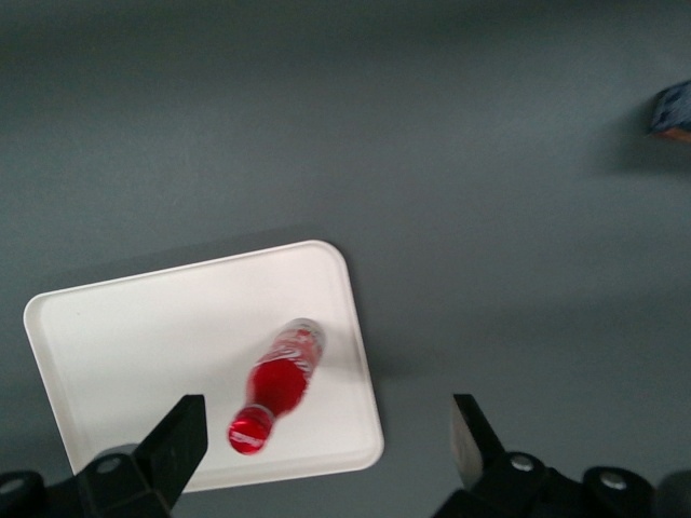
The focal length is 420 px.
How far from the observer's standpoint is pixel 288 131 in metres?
0.425

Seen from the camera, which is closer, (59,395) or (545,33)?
(545,33)

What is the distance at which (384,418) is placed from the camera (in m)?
0.469

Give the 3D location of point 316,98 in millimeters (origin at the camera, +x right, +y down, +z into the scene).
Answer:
(-34, -162, 418)

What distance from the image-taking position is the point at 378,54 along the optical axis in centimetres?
40.8

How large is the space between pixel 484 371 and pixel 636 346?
16.1cm

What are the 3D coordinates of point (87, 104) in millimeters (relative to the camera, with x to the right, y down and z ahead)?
(-277, -164, 434)

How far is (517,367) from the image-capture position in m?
0.449

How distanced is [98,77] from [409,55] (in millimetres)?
321

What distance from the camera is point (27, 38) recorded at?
1.403ft

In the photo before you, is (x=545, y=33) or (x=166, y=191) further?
(x=166, y=191)

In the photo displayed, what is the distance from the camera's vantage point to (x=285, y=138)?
427mm

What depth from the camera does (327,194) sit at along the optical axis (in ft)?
1.421

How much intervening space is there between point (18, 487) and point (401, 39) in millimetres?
429

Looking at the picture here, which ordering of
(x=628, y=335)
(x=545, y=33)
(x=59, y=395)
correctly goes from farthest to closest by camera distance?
(x=59, y=395) → (x=628, y=335) → (x=545, y=33)

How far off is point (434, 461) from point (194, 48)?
1.693 ft

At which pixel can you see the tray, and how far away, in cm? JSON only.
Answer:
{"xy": [141, 336], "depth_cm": 47.0}

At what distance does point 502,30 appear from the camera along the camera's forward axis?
0.397 metres

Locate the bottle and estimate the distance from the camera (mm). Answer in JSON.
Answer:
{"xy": [279, 382], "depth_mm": 328}
